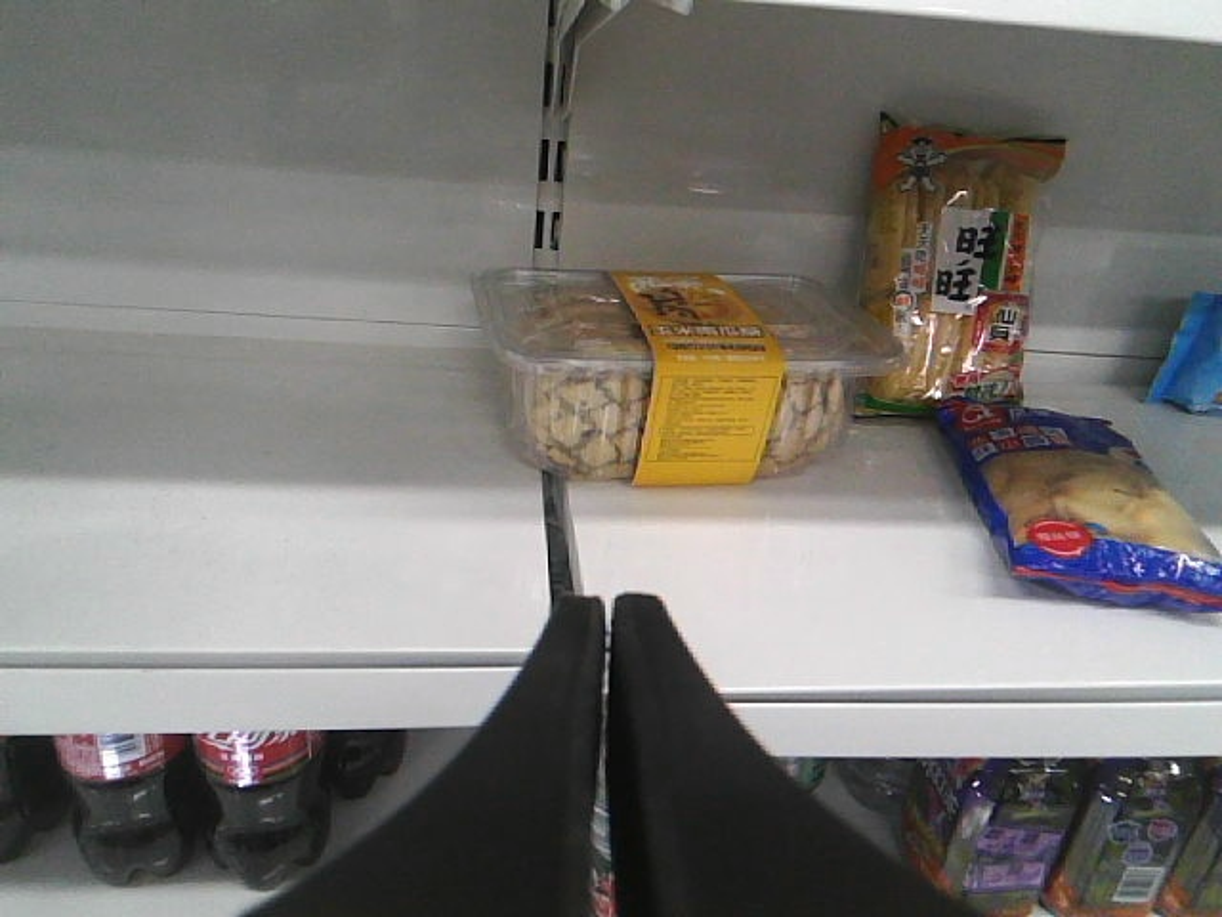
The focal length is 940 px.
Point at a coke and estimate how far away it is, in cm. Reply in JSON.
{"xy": [264, 774], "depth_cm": 56.1}
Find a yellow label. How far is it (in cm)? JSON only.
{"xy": [718, 363], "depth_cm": 51.1}
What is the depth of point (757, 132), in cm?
67.9
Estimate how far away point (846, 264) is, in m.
0.74
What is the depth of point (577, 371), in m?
0.51
